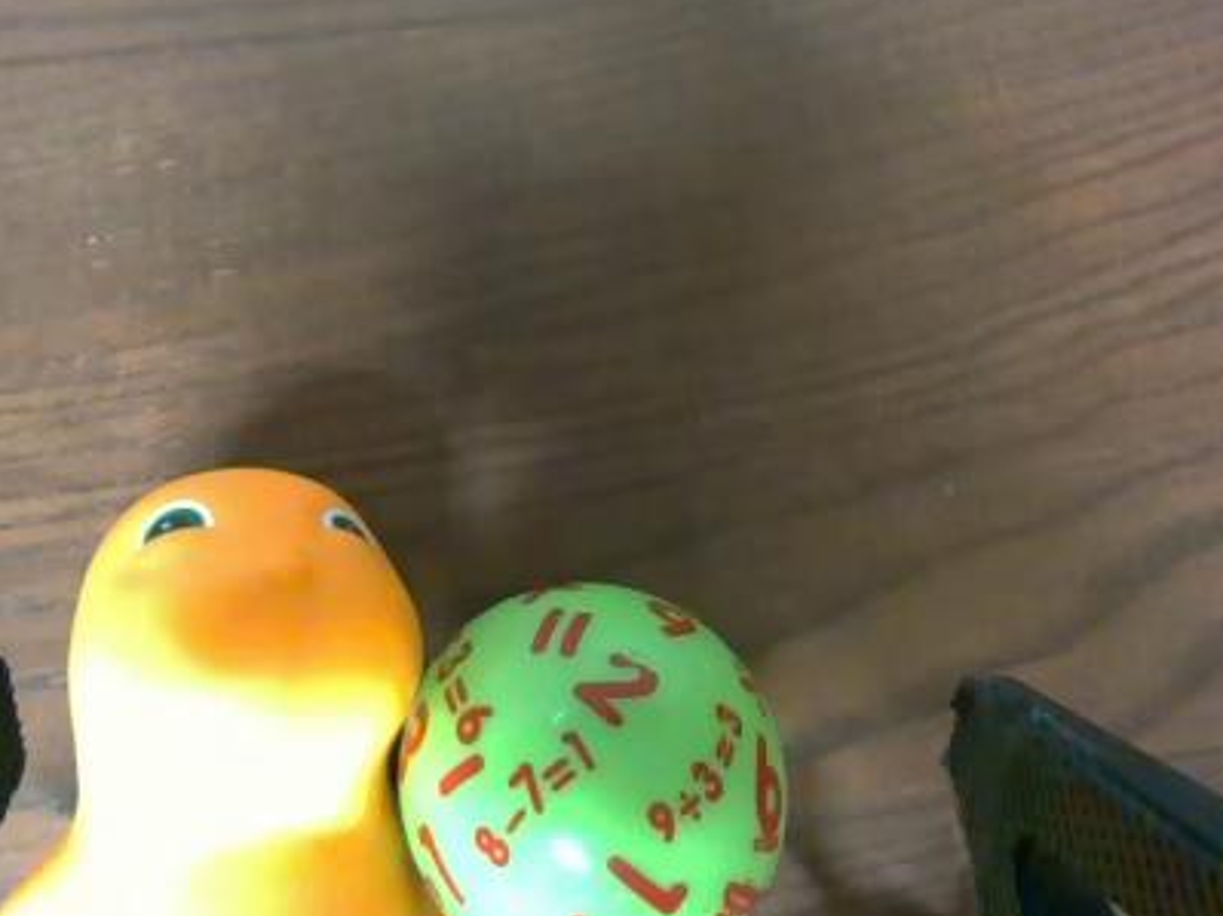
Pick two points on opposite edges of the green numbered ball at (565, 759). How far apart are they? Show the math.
Physical span ~ 6.2 cm
Edges: (400, 759), (783, 759)
Span in pixels = 783 - 400 = 383 px
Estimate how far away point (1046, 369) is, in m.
0.225
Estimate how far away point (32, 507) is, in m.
0.221
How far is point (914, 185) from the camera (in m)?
0.237
